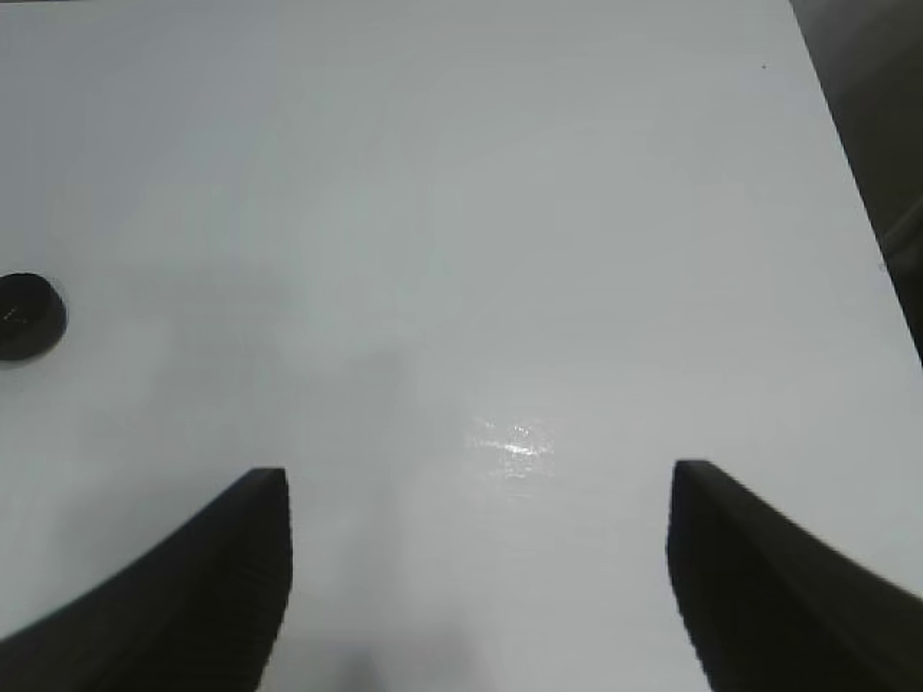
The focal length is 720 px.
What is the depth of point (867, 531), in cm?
35.7
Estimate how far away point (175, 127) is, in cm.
49.6
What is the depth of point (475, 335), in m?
0.41
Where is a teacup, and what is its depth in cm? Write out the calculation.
Location: (26, 316)
Edge pixels: (33, 274), (33, 358)
Size in pixels = 358 − 274 = 84 px
Physical size ≈ 4.5 cm
Depth = focal length × physical size ÷ size in pixels = 720 × 4.5 ÷ 84 = 38.6 cm
